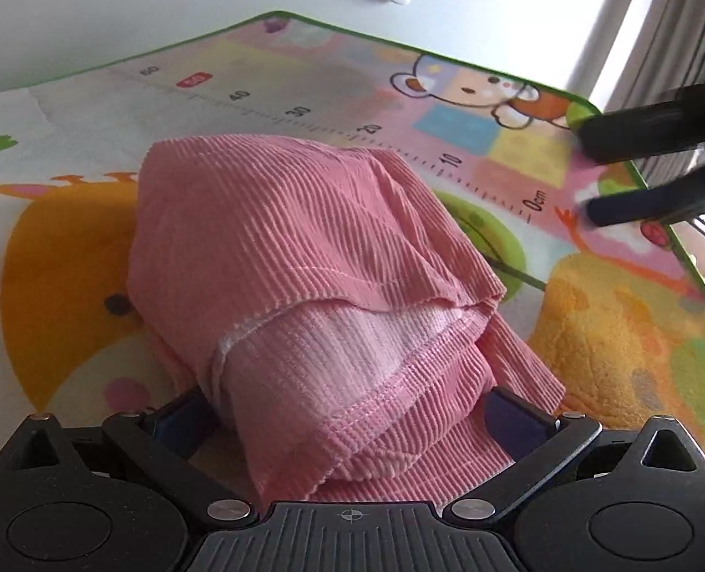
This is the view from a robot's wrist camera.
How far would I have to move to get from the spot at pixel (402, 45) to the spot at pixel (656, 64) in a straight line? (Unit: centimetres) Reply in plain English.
Somewhere around 203.6 cm.
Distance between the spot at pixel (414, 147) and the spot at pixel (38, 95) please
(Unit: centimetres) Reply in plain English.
It comes to 53.8 cm.
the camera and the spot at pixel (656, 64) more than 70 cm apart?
Yep
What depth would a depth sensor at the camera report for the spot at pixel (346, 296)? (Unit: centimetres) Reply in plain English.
About 12.6 cm.
